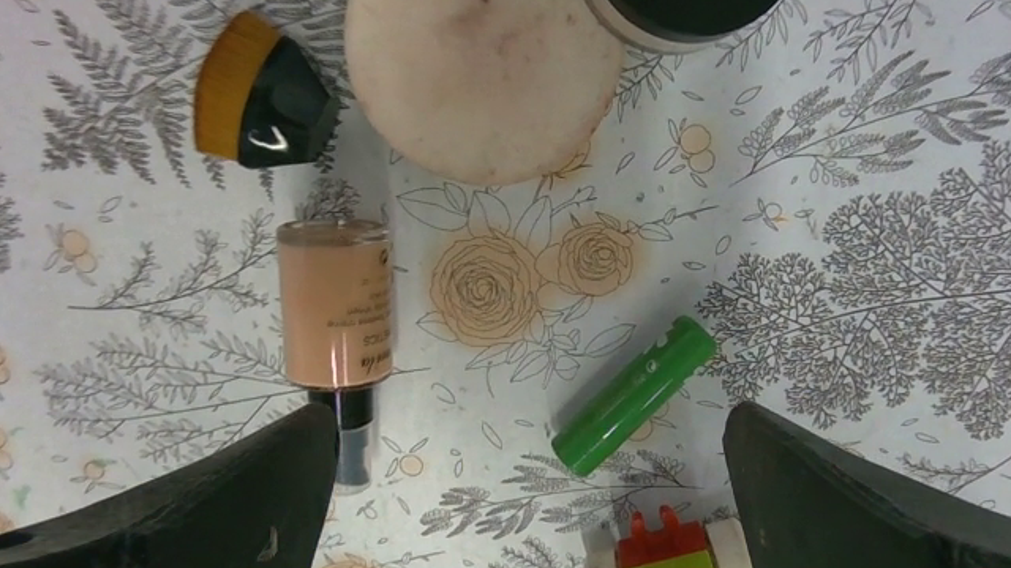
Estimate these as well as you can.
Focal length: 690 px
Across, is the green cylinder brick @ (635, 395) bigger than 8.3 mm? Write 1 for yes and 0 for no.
1
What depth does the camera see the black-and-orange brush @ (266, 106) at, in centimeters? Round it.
Estimated at 21 cm.
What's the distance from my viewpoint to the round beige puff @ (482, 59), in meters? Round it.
It's 0.21 m away.
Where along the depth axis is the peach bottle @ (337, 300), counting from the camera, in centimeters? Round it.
Close to 22 cm.
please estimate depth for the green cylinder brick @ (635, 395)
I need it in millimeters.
239 mm or so.
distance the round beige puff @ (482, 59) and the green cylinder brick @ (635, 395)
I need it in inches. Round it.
Roughly 5 in in a straight line.
